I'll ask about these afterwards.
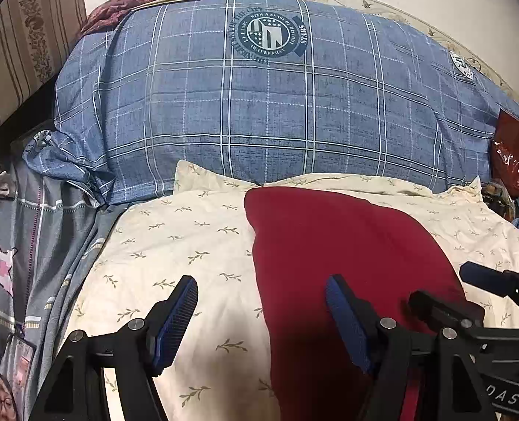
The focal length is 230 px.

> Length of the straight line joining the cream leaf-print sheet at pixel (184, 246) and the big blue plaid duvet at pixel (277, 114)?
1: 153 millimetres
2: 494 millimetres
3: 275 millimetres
3
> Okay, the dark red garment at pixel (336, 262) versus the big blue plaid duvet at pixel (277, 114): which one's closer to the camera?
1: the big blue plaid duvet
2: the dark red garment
2
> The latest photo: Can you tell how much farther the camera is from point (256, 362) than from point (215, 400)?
29 millimetres
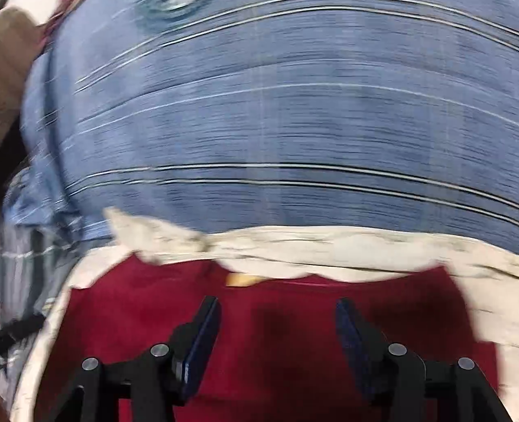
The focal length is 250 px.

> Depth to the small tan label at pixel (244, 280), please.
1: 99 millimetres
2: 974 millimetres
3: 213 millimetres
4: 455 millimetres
3
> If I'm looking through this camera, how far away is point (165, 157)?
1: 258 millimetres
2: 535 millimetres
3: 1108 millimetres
1
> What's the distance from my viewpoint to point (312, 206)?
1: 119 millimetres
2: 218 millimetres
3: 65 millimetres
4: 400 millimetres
2
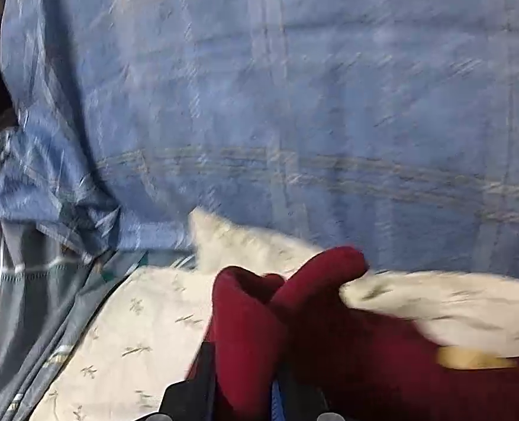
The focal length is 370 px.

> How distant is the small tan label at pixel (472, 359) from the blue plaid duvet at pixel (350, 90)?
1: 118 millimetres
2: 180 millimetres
2
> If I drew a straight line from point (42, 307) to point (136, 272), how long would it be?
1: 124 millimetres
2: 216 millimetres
1
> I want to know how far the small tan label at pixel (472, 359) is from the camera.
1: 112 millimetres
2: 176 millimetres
2
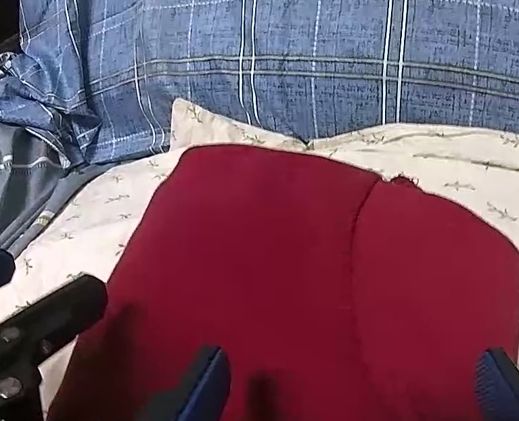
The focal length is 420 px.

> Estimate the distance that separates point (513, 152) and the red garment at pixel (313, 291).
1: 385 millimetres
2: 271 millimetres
2
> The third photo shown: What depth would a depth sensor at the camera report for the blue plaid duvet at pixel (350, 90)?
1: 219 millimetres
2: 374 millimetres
1
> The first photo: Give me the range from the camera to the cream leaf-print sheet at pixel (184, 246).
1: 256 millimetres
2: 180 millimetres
1
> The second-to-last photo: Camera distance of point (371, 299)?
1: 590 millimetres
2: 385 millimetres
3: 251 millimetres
3
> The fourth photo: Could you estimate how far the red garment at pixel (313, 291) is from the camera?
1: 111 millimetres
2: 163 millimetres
2
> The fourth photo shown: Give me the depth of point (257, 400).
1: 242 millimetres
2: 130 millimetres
2
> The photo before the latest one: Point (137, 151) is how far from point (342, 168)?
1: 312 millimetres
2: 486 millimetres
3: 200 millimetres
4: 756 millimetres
3
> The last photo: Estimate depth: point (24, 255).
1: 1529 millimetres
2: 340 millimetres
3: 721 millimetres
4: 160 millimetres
2
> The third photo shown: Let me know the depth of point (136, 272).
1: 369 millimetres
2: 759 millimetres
1
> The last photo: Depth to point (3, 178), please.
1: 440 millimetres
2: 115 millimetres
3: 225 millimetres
1
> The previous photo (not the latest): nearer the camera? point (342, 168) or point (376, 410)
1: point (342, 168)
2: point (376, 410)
2
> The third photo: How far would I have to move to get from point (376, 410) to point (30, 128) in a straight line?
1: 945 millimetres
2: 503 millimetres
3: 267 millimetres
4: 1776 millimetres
2
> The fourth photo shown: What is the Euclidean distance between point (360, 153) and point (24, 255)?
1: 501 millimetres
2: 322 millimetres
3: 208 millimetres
2
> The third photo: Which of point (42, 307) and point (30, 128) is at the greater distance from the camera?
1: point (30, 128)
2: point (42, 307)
1
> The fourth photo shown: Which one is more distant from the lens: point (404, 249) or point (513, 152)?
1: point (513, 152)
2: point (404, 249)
1
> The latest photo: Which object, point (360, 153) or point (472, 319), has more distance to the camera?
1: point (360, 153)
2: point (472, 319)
1
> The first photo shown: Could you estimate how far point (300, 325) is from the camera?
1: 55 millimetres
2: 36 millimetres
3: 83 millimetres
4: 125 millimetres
4
